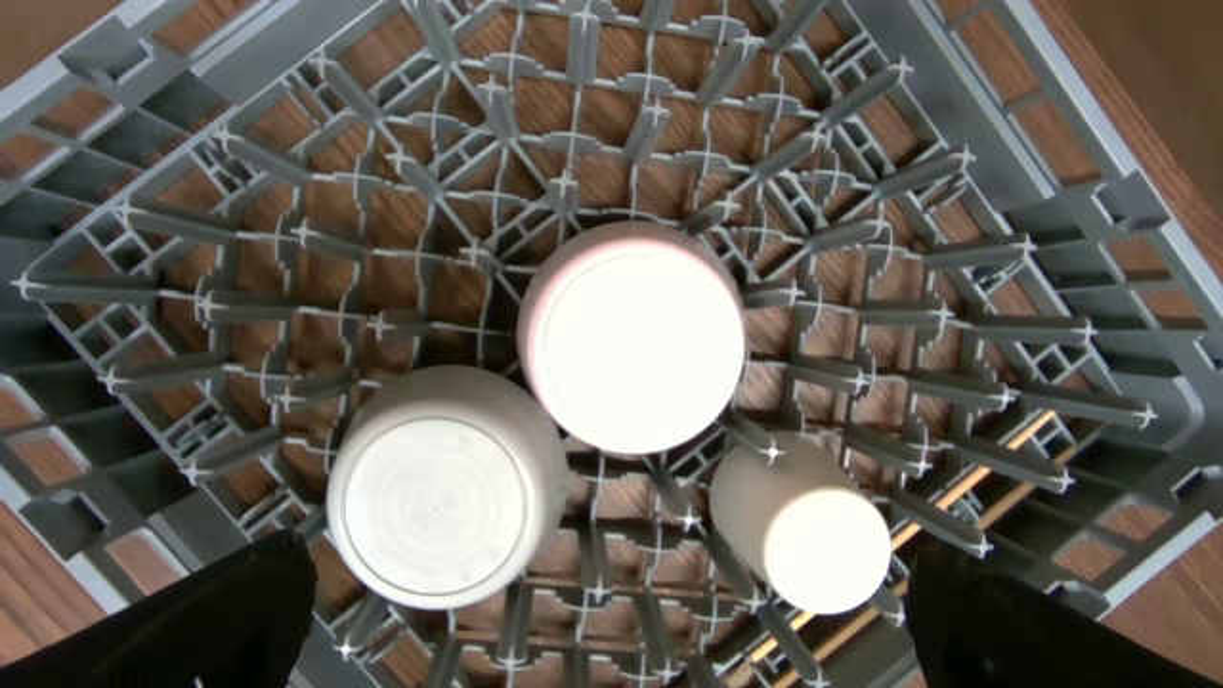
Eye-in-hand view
For the cup located at (803, 526) versus the grey dish rack located at (172, 211) in the camera frame, the vertical direction is down.
In camera directions, the grey bowl located at (444, 492) must be moved to the cup located at (803, 526) by 0.16 metres right, 0.01 metres down and 0.01 metres back.
To place the grey bowl located at (444, 492) at the white dish located at (631, 343), the robot would have to move it horizontally to the right in the image.
